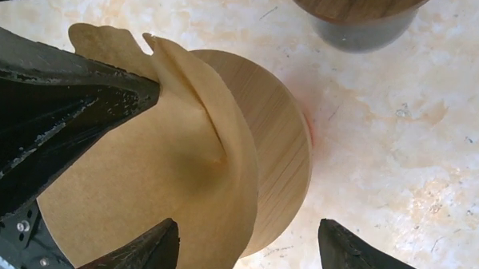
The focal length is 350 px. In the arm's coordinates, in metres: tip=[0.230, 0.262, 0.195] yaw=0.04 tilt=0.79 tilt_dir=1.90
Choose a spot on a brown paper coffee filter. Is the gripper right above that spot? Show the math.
Brown paper coffee filter: at (168, 167)
Going straight down, the gripper lands at: (250, 224)
Offset right in the picture ~ -0.048 m
Offset up in the picture ~ 0.022 m
Picture right, in the arm's axes = (cos(yaw), sin(yaw)) = (cos(0.04), sin(0.04)) = (0.999, 0.040)
Picture up, in the arm's axes = (-sin(yaw), cos(yaw)) = (-0.040, 0.999)
Move = offset right * picture right + offset up * picture up = -0.048 * (0.999, 0.040) + 0.022 * (-0.040, 0.999) = (-0.049, 0.020) m
Target = tip + move = (0.230, 0.262) + (-0.049, 0.020) = (0.181, 0.282) m
Length of the move = sqrt((-0.049)**2 + 0.020**2) = 0.053 m
Lined up (within 0.02 m)? 0.053 >= 0.02, so no
